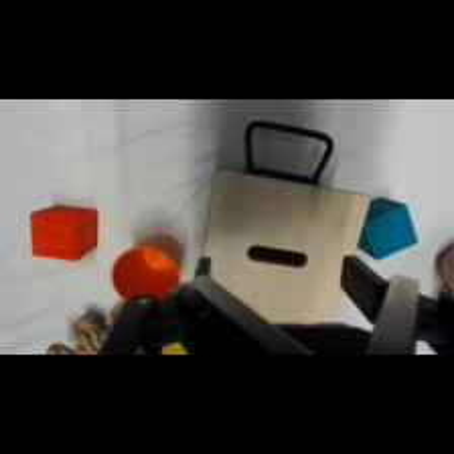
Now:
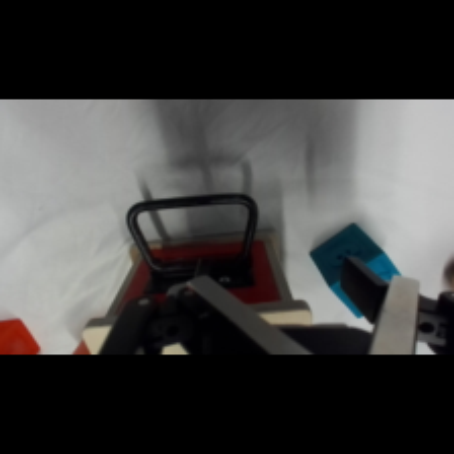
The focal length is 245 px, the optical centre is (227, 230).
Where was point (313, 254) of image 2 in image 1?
hidden
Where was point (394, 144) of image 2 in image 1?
[412, 144]
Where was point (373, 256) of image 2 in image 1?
[395, 207]
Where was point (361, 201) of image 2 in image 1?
[386, 180]
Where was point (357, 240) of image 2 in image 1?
[381, 202]
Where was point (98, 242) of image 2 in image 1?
[196, 158]
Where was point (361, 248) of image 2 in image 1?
[385, 205]
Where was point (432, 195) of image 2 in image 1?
[431, 188]
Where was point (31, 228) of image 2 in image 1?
[153, 132]
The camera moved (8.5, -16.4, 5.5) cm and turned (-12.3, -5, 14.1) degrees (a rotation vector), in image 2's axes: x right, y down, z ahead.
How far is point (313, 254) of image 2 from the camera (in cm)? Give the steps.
Match in image 1: hidden, so can't triangulate
Depth by eye ~ 25.8 cm
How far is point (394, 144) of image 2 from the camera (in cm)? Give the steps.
Match in image 1: (412, 144)
Lens distortion: small
With the camera's turn undone = (412, 144) rotated by (12.3, 5, -14.1) degrees = (437, 12)
Shift in y = 12 - 144 = -132 px
Pixels from centre = 12 - 230 = -218 px
Depth = (focal length * move down - pixels from centre * move ahead) / shift = (245 * (-16.4) - (-218) * 5.5) / (-132) = (-4018 - (-1199)) / (-132) = -2819 / (-132) = 21.4 cm
